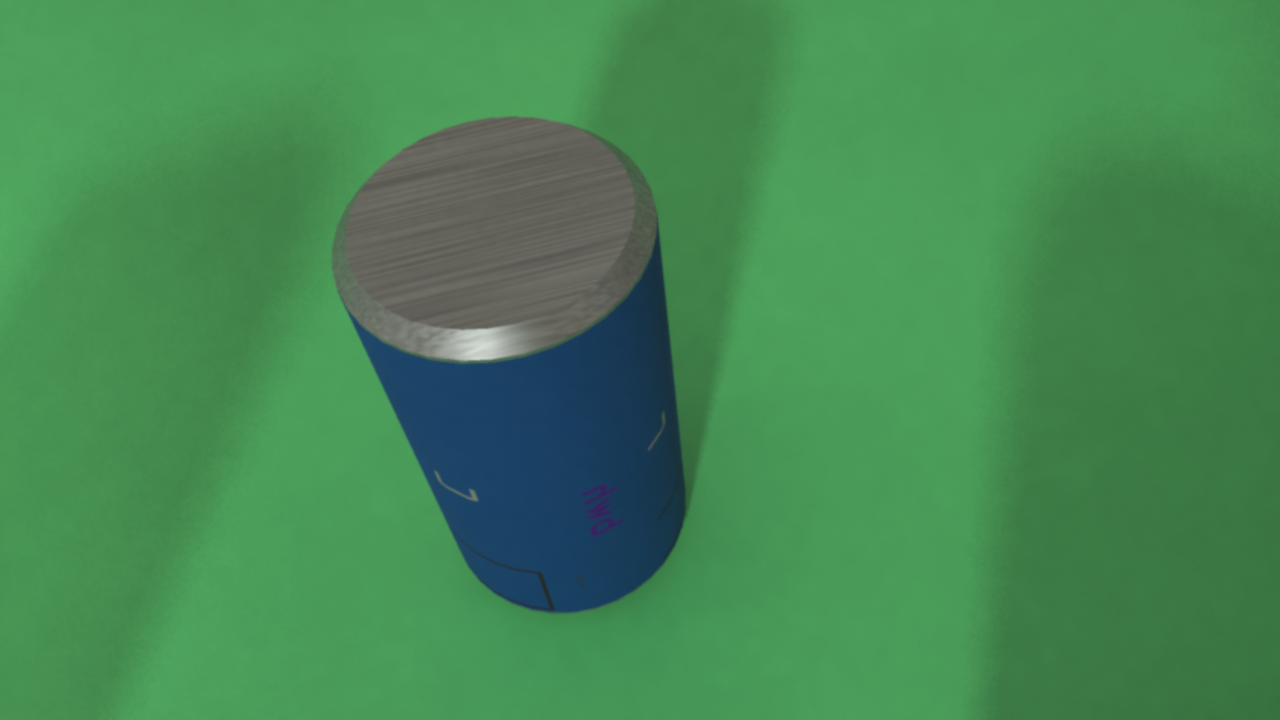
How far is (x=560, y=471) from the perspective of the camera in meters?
0.236

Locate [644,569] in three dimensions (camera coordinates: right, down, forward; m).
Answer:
(0.001, 0.055, 0.290)

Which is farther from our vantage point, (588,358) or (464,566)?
(464,566)

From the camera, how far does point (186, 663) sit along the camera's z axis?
0.298 meters

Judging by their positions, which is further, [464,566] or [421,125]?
[421,125]

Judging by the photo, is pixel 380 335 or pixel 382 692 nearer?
pixel 380 335

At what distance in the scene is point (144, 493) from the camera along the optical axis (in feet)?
1.089

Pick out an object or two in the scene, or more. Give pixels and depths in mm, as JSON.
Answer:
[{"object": "can", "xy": [525, 352], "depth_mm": 202}]

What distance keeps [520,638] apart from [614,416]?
0.093 m

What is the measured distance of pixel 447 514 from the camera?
0.272 m

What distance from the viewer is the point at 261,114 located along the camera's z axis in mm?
434

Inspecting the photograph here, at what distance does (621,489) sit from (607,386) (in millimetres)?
40

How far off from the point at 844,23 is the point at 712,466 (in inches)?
8.28

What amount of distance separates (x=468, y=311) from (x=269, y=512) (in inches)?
6.03

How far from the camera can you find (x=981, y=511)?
30.5cm

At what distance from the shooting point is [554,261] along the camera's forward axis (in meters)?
0.209

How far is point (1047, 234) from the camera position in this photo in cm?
36.3

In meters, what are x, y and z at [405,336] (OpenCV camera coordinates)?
(-0.044, -0.004, 0.204)
